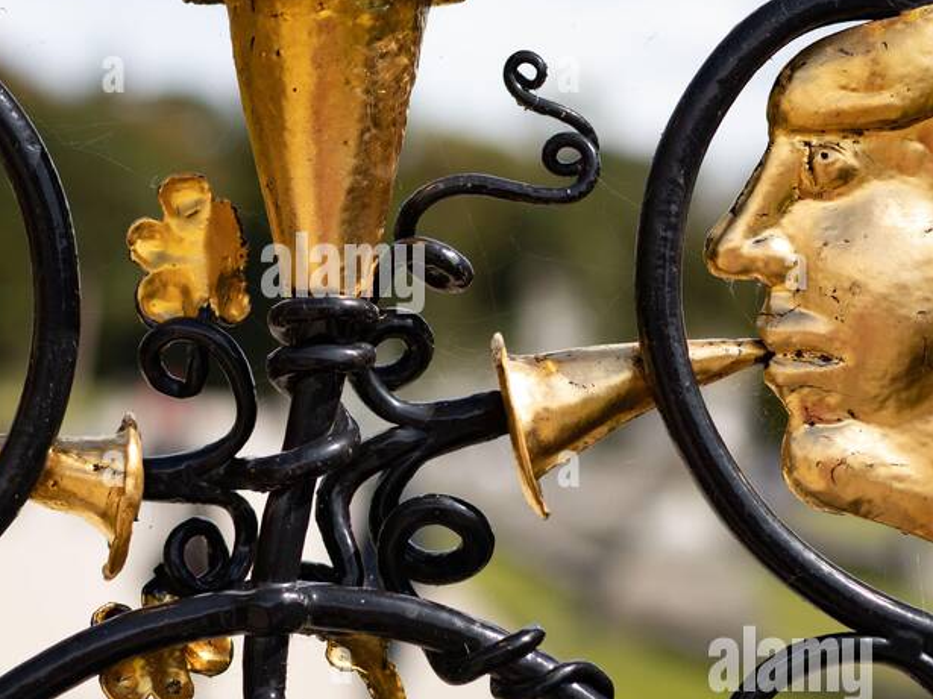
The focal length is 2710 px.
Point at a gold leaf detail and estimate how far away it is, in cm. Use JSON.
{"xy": [190, 255], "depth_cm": 105.7}
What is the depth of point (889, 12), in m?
1.06
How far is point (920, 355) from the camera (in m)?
1.05
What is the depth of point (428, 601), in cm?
103.0
